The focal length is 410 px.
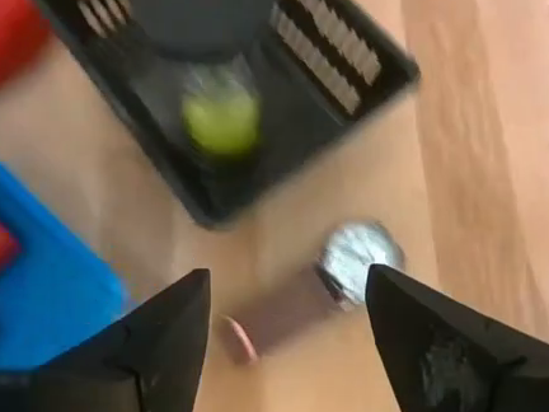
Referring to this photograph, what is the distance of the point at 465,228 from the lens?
8.46 inches

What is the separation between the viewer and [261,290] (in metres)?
0.20

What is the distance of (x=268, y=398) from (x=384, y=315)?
115 mm

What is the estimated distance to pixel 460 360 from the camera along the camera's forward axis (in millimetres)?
68

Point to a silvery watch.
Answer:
(362, 258)

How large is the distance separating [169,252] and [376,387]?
118 mm

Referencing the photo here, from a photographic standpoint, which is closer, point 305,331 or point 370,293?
point 370,293

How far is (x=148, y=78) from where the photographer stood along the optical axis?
226 mm

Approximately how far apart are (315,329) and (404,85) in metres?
0.12

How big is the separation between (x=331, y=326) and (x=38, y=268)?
0.14 meters

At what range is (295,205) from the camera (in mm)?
213

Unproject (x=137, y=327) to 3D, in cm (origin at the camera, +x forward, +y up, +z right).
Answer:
(7.0, -2.1, -2.4)

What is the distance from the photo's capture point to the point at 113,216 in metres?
0.21

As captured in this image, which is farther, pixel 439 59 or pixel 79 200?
pixel 439 59

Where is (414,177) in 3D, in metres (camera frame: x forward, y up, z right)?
(0.221, 0.015, 0.074)

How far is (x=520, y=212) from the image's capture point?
0.22 meters

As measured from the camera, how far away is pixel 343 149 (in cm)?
22.3

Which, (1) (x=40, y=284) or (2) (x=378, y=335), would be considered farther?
(1) (x=40, y=284)
